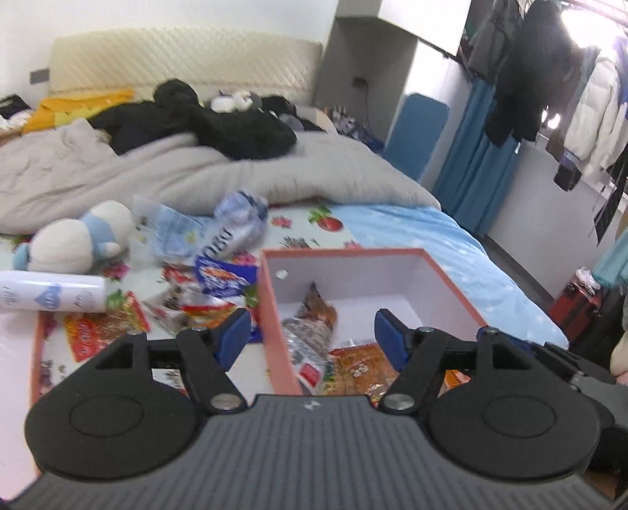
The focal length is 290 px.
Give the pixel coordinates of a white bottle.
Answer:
[51, 292]

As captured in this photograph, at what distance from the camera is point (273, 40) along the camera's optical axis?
152.5 cm

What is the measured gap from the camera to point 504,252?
6.561 feet

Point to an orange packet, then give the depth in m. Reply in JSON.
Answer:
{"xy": [361, 365], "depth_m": 0.397}

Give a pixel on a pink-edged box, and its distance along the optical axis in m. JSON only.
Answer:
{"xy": [418, 288], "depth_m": 0.533}

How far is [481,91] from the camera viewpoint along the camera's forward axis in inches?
70.20

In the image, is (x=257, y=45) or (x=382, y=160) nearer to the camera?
(x=382, y=160)

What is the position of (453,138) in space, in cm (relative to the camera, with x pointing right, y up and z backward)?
(115.6, 88.8, -211.8)

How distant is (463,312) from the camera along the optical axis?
0.421m

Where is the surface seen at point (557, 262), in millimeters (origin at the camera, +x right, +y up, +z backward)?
(1767, -121, -1577)

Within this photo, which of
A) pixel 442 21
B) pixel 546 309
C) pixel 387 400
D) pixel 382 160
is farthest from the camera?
pixel 546 309

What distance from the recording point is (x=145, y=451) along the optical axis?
0.130 feet

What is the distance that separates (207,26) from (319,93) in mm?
920

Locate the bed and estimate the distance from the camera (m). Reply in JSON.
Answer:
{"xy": [432, 231], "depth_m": 0.845}

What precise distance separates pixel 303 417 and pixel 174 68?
1903 mm

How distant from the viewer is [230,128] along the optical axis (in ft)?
2.697

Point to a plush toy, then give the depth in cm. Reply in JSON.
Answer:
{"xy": [75, 239], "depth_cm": 36.1}

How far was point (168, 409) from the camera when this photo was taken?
0.053 metres

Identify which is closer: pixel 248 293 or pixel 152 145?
pixel 248 293

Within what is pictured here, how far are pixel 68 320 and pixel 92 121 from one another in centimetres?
90.1

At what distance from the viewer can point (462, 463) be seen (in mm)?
38

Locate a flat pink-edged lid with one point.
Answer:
(35, 353)

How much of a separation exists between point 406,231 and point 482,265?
259 mm
